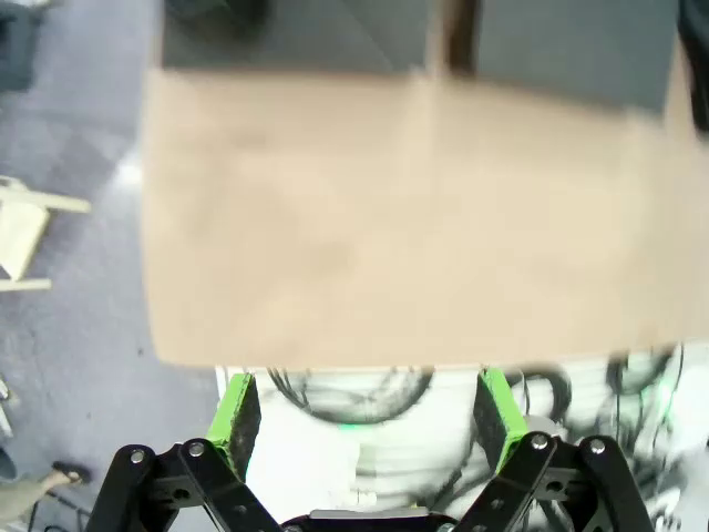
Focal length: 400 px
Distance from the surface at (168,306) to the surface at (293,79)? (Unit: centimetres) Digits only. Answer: 24.6
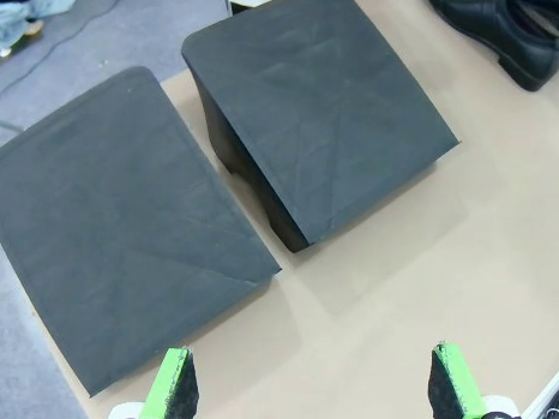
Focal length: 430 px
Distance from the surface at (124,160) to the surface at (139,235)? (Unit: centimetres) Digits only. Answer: 7.3
